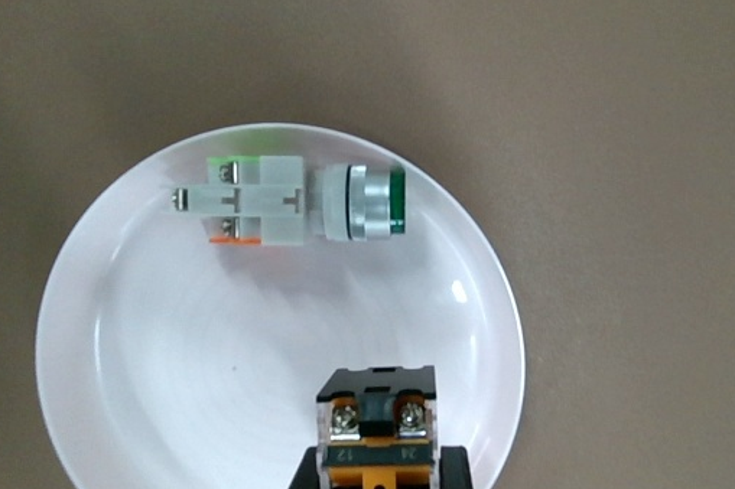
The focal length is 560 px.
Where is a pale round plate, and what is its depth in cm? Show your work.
Position in the image: (189, 351)
Edge pixels: (36, 364), (509, 287)
Size in pixels = sqrt((509 - 36)**2 + (364 - 287)**2) = 479 px
True size ~ 18.1 cm
Depth = focal length * true size / size in pixels = 560 * 18.1 / 479 = 21.2 cm
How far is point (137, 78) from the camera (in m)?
0.213
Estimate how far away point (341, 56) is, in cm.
21.3
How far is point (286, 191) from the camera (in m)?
0.182
